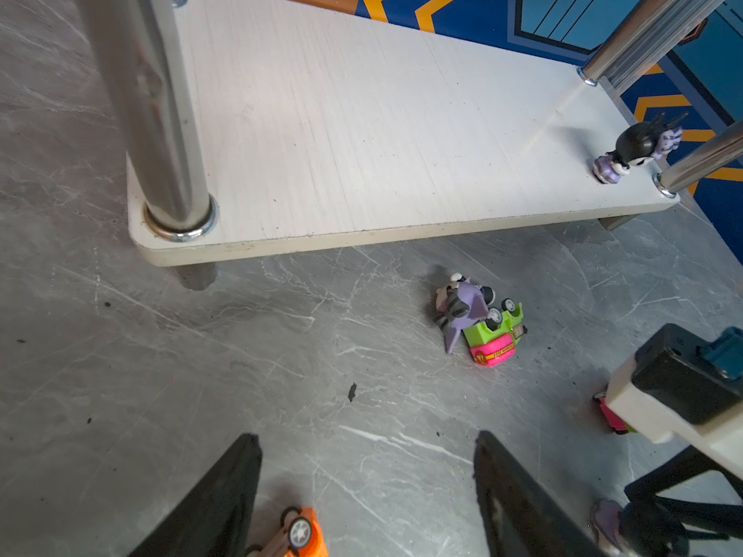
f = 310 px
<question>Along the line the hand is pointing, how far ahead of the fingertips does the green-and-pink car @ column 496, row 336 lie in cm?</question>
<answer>12.8</answer>
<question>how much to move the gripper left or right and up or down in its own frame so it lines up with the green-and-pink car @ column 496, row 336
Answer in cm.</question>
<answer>10.0 to the right and 6.0 down</answer>
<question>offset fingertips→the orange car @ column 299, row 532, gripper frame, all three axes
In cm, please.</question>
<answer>3.0 to the left, 7.9 down and 1.8 forward</answer>
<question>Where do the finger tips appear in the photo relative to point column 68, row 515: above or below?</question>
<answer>above</answer>
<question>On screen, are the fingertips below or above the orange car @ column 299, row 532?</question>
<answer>above</answer>
